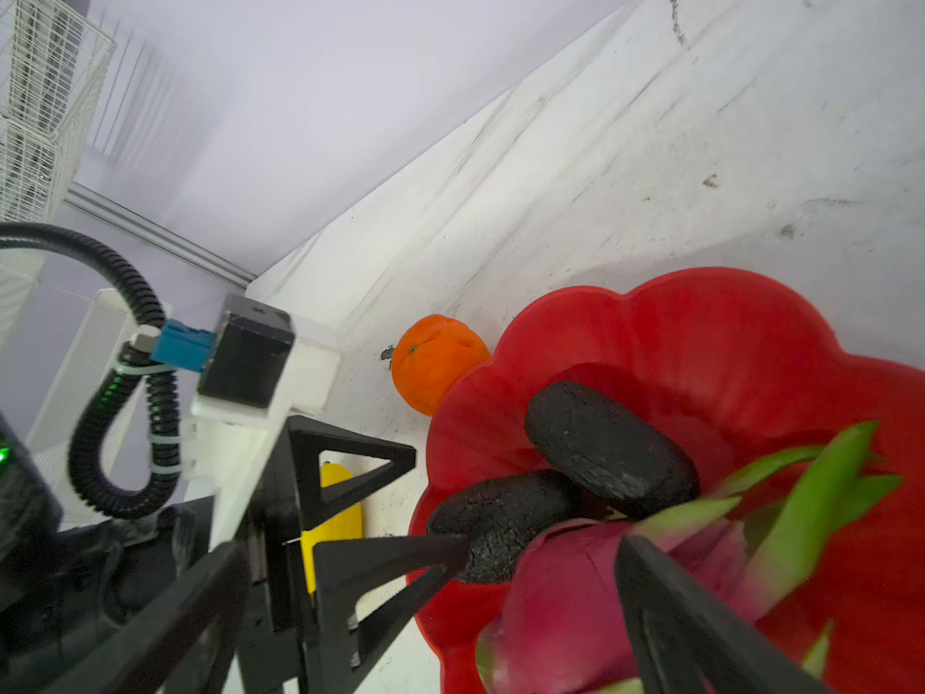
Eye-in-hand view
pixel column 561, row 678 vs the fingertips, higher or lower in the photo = lower
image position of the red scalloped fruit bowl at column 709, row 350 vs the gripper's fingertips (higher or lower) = higher
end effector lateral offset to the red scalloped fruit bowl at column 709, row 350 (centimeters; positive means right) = 14.5
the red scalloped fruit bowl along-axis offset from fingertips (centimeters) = 10.9
